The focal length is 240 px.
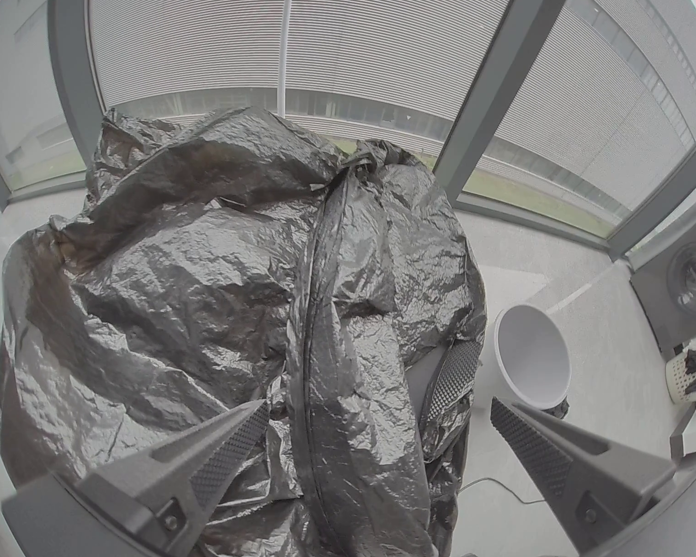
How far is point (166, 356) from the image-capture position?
11.0 centimetres

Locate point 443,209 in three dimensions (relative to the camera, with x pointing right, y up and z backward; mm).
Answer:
(73, 55, -172)

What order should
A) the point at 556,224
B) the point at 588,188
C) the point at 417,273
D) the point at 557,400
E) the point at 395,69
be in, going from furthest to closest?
the point at 556,224 > the point at 588,188 > the point at 395,69 > the point at 557,400 > the point at 417,273

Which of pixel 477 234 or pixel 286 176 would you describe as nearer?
pixel 286 176

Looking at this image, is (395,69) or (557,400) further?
(395,69)

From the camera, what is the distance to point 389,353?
0.095m

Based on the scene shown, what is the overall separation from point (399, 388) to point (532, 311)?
516mm

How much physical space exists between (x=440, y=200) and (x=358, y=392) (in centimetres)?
15.9

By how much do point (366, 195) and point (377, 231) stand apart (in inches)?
1.29

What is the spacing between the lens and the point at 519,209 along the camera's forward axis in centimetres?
98.3

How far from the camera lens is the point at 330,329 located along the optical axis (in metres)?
0.096

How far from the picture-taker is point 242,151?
12.9 cm

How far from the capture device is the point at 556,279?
2.723 ft

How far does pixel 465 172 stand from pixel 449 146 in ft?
0.401

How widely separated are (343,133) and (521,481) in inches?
48.72

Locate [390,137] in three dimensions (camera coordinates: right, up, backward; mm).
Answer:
(144, 518, -781)

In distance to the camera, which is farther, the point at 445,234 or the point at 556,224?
the point at 556,224

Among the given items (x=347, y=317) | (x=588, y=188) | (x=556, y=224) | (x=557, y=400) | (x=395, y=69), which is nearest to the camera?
(x=347, y=317)

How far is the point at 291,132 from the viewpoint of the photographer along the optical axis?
159mm

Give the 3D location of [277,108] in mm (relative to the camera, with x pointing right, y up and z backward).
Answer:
(-256, 576, -699)

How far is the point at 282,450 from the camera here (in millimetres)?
100

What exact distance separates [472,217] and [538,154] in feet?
1.335

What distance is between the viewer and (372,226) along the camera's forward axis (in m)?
0.132
